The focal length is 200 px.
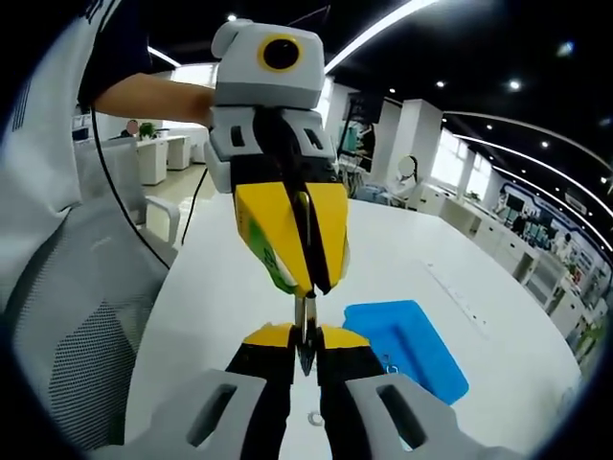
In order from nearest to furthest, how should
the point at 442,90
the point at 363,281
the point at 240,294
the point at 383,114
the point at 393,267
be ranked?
the point at 240,294 → the point at 363,281 → the point at 393,267 → the point at 442,90 → the point at 383,114

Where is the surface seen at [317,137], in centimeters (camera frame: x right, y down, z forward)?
(0.6, -6.2, 11.9)

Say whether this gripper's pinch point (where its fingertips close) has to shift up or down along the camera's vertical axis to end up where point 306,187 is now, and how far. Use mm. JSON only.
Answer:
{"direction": "up", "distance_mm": 84}

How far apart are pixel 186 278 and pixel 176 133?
15.772 feet

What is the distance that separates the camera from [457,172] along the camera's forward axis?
14.362 feet

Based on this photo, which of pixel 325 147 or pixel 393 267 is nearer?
pixel 325 147

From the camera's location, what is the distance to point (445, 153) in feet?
13.558

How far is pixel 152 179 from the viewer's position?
2.466 m

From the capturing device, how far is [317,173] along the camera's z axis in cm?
9.9

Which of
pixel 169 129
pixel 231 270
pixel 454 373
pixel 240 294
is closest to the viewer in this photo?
pixel 454 373

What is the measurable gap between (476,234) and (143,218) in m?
3.226

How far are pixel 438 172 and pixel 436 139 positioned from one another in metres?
1.073

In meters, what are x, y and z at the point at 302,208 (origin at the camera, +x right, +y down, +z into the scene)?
(-0.003, -0.012, 0.092)

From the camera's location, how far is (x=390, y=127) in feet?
13.354

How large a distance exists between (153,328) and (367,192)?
230.0 centimetres

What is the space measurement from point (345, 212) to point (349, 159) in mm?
2379

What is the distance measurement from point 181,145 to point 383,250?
4.137 metres

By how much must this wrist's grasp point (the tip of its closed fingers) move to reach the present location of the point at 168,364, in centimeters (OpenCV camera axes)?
(-16.2, 8.4, 2.5)

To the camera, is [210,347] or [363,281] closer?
[210,347]

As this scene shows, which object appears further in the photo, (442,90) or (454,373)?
(442,90)

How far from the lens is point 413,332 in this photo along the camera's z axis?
24.7cm

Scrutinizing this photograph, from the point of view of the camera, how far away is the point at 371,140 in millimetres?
2347

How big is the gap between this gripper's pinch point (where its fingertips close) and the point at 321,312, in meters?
0.171

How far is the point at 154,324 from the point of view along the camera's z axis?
188 mm

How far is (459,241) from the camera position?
75.9 centimetres

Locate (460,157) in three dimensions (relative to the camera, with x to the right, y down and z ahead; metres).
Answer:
(4.276, -2.162, 4.238)

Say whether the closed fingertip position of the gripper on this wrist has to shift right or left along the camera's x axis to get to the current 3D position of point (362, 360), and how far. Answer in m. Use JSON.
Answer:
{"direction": "right", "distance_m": 0.018}
